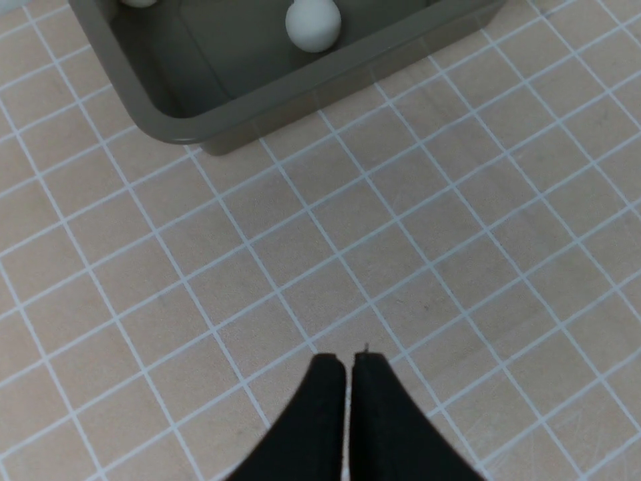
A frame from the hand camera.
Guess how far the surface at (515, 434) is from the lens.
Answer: Roughly 0.371 metres.
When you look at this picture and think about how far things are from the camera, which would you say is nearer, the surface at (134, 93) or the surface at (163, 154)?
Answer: The surface at (134, 93).
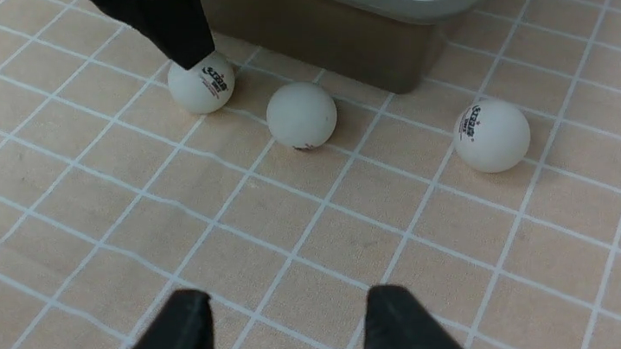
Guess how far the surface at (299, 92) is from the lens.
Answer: Roughly 0.438 metres.
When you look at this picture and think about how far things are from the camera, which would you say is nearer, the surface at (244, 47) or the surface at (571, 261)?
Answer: The surface at (571, 261).
